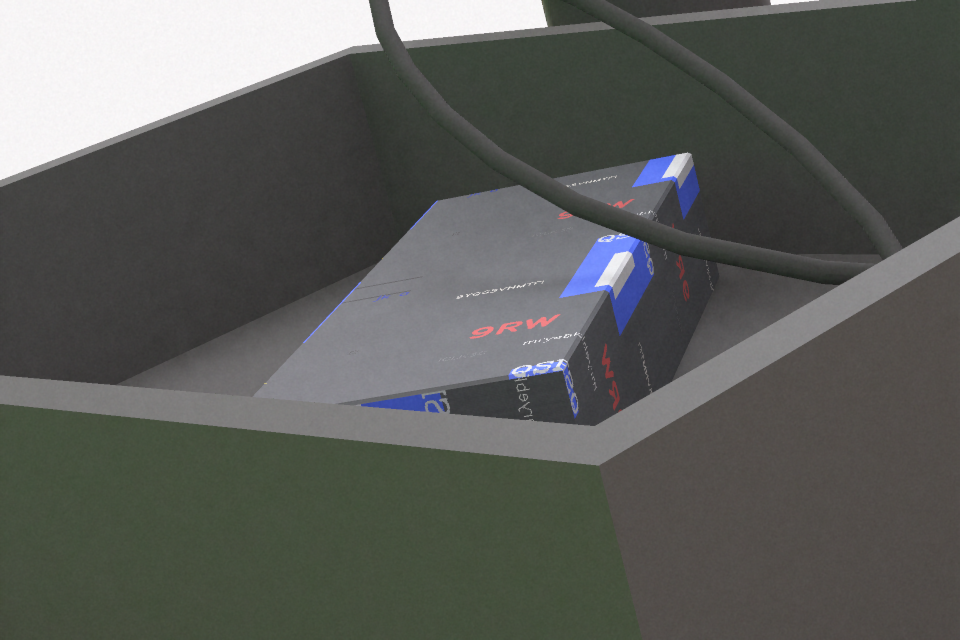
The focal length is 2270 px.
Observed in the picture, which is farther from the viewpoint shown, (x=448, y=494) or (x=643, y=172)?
(x=643, y=172)

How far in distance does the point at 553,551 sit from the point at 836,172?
0.804ft

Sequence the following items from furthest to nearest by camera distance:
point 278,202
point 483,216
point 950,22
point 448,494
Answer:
point 278,202 → point 483,216 → point 950,22 → point 448,494

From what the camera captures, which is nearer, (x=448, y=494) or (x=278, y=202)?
(x=448, y=494)

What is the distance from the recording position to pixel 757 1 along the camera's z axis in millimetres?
795

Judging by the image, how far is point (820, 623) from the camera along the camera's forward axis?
13.77 inches

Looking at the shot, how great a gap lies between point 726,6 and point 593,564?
19.11 inches

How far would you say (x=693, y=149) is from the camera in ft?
2.240

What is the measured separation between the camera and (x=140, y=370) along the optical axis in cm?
72.7

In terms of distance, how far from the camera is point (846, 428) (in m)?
0.353

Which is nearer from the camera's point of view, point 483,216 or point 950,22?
point 950,22

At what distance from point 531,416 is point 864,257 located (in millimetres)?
192

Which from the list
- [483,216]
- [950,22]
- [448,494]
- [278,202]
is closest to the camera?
[448,494]

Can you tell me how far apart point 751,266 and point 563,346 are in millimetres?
59

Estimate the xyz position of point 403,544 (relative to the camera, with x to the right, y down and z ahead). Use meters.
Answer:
(-0.012, 0.035, 0.356)

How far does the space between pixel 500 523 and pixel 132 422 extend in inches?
3.63

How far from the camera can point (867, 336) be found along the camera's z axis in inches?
14.01

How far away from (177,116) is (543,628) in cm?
43.1

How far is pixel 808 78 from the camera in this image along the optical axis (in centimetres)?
64.2

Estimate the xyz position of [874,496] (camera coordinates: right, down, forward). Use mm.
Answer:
(62, 28, 358)

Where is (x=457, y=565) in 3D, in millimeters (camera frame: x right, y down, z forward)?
(-3, 38, 348)

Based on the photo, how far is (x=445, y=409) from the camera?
491 mm

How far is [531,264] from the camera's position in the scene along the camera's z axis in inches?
22.55
